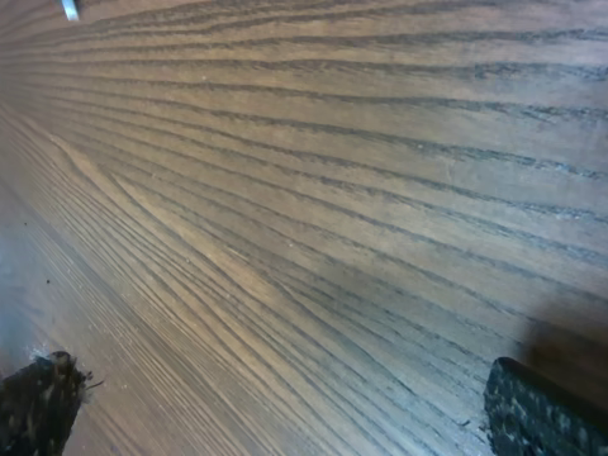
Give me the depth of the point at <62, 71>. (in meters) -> approximately 0.258 m
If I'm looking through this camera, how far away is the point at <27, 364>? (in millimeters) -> approximately 407 mm
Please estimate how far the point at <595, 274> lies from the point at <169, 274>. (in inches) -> approximately 6.9 in
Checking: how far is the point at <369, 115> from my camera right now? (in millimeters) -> approximately 122 mm
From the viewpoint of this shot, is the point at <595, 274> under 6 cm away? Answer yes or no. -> no
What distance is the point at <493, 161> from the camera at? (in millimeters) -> approximately 102 mm
